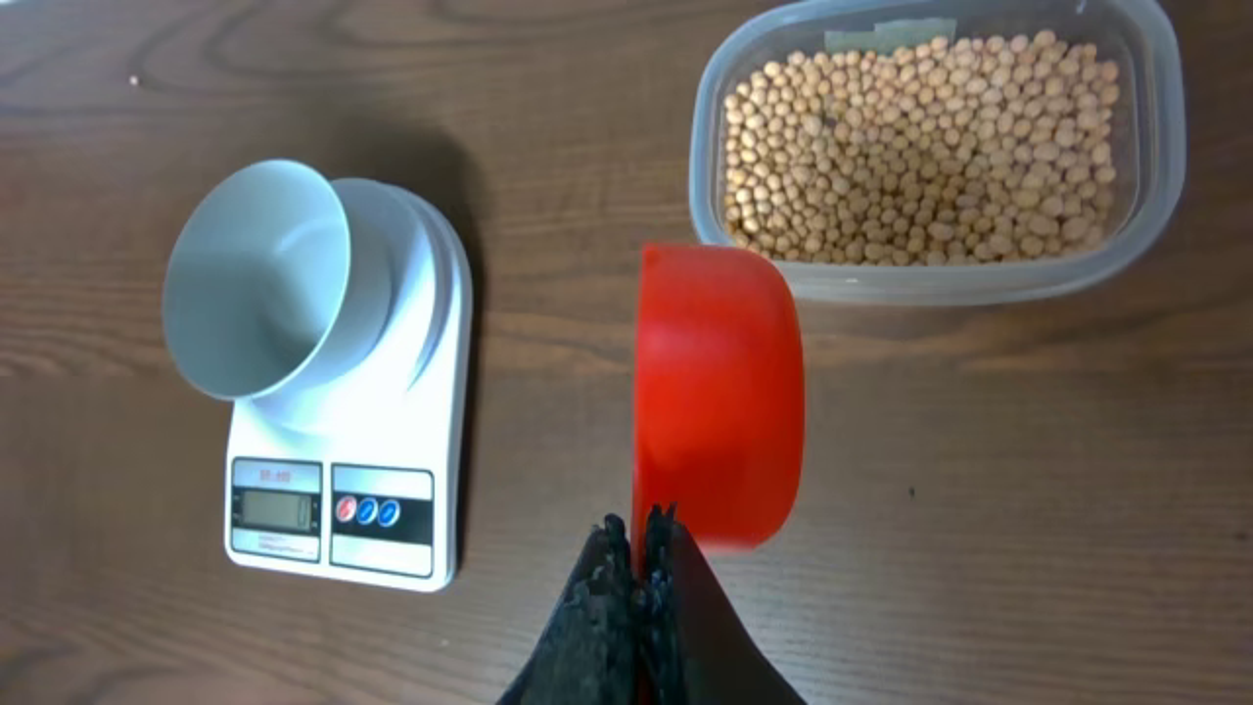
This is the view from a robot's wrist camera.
Operator: how long is the red plastic scoop at (x=719, y=371) actually, not in the image
Use millimetres.
Robot: 55 mm
Operator: gripper aperture needed for the red plastic scoop at (x=719, y=371) in millimetres?
Robot: 30 mm
Operator: Distance of the red plastic scoop at (x=719, y=371) from the lens in millimetres?
Robot: 107 mm
Operator: What's the z-distance of the display at (x=277, y=510) from the camera in millimetres?
Robot: 358 mm
